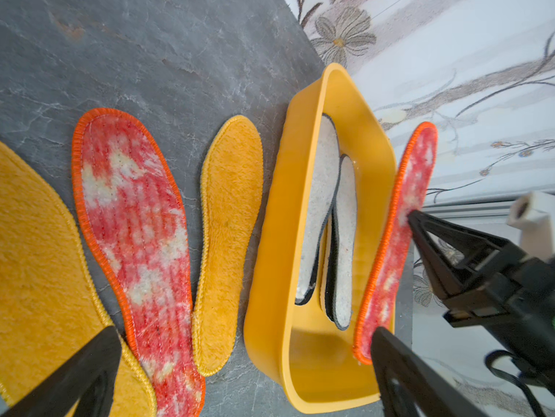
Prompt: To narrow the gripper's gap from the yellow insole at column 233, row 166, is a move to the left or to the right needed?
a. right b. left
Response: b

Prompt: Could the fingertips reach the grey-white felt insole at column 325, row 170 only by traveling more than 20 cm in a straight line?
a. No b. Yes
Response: b

